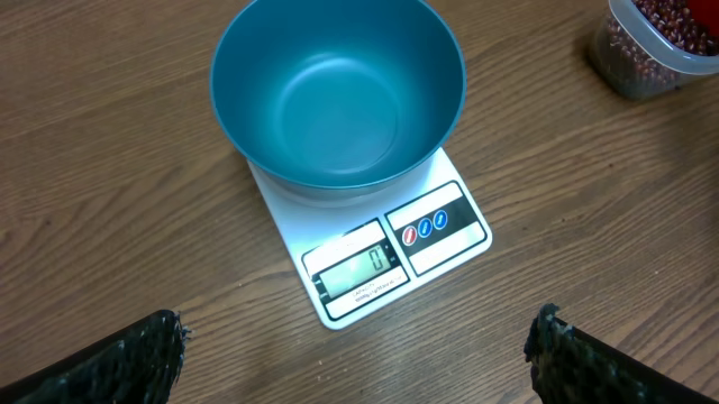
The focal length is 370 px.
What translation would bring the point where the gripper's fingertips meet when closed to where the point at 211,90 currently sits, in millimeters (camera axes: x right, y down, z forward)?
(-93, -105, 135)

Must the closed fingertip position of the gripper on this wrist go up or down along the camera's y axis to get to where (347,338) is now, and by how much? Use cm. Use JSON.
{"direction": "down", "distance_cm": 7.1}

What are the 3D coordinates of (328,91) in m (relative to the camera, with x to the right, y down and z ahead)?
(-0.027, -0.094, 0.306)

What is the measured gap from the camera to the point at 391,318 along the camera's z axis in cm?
28.8

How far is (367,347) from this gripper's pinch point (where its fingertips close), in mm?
200

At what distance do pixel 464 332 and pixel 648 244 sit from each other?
18.3 cm

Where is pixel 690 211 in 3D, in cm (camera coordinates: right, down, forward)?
(29.5, 0.8, 32.3)

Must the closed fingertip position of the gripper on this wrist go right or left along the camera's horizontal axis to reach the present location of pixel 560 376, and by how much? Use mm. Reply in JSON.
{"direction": "right", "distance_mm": 47}

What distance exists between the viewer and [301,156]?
29.0 centimetres

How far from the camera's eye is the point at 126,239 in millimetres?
302

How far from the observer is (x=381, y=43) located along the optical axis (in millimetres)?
301

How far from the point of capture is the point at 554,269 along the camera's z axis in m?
0.303

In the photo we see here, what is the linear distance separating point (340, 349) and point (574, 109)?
31.4cm

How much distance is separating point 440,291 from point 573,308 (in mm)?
109

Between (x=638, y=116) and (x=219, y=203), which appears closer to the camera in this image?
(x=219, y=203)

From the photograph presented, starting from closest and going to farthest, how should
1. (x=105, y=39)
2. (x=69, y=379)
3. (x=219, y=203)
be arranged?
1. (x=69, y=379)
2. (x=219, y=203)
3. (x=105, y=39)

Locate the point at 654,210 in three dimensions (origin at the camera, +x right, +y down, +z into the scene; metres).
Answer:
(0.263, 0.007, 0.323)

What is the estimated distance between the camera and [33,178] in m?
0.318

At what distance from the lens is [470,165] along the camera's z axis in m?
0.333

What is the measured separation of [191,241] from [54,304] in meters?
0.112

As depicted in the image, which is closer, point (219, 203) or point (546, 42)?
point (219, 203)

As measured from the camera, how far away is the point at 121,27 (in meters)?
0.377

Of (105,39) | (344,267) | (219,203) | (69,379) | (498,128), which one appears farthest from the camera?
(105,39)

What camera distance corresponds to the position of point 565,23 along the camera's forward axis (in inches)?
15.44

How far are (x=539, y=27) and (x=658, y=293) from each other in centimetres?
28.5

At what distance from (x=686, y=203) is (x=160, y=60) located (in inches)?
20.41

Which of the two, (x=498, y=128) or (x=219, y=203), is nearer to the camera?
(x=219, y=203)
